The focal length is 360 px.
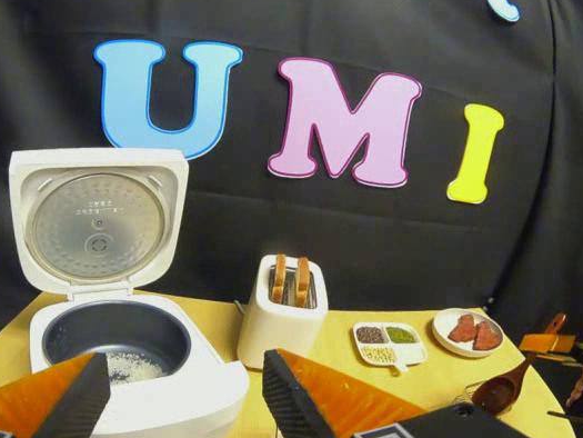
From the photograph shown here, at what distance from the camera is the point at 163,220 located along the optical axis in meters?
0.48

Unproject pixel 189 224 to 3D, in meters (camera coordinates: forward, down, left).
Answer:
(0.788, 0.014, 0.233)

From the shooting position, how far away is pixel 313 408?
4.03 inches

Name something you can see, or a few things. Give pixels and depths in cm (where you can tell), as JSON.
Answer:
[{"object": "white rice cooker", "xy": [147, 411], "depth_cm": 27.2}, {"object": "white toaster", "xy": [283, 311], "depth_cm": 55.0}, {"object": "wooden spoon", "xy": [500, 391]}]

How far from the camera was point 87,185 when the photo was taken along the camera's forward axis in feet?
1.25

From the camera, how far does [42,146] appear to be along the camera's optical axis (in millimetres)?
652

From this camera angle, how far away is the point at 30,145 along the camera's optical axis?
2.108ft

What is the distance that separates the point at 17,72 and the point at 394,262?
1.09 meters

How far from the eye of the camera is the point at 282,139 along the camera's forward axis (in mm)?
764

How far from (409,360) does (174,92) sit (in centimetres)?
79.6

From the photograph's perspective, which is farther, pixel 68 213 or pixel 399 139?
pixel 399 139

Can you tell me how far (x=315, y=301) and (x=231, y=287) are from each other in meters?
0.34

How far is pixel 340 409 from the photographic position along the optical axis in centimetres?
10.1

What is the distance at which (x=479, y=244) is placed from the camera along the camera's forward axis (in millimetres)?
953

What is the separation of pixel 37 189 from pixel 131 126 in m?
0.40

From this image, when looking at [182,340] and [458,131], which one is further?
[458,131]

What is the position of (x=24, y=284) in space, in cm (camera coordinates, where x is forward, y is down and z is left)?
(75.4, 22.3, 70.8)

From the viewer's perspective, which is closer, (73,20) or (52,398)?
(52,398)
